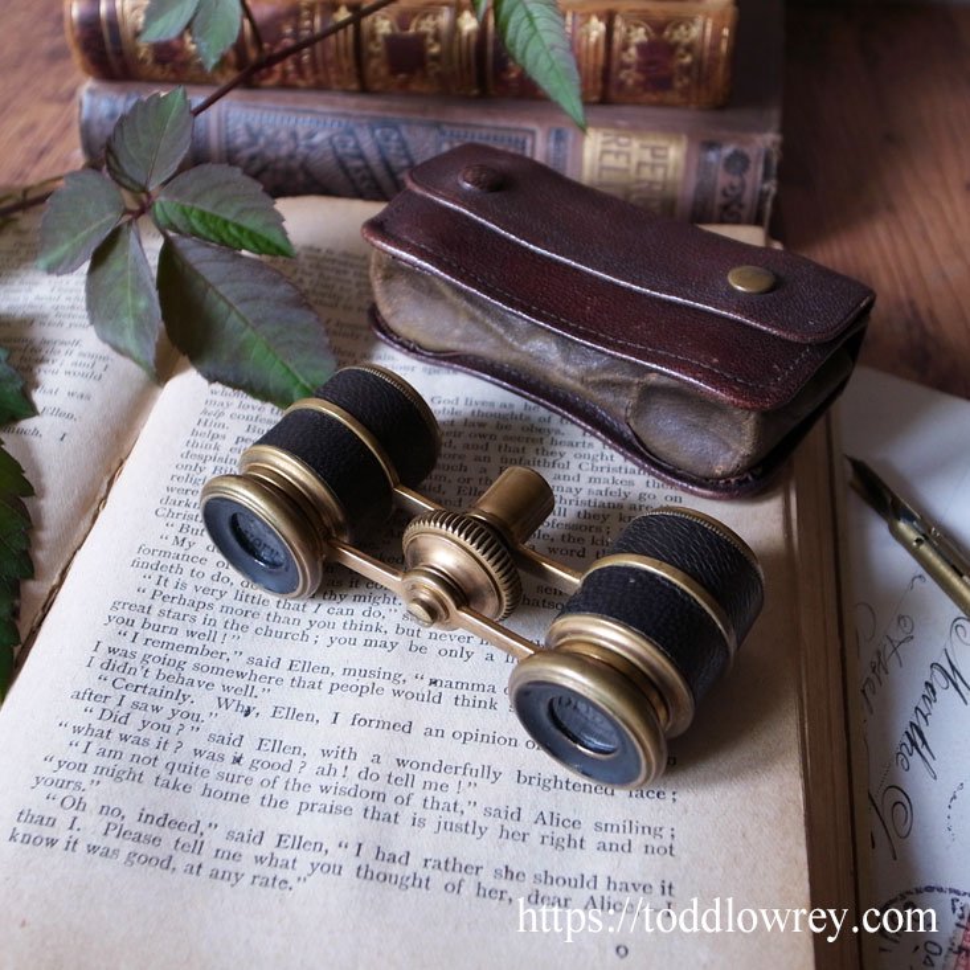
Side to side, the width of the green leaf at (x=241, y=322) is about 24 mm.
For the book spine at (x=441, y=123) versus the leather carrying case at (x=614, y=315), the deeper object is the book spine.
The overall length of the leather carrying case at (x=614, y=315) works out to 95 mm.
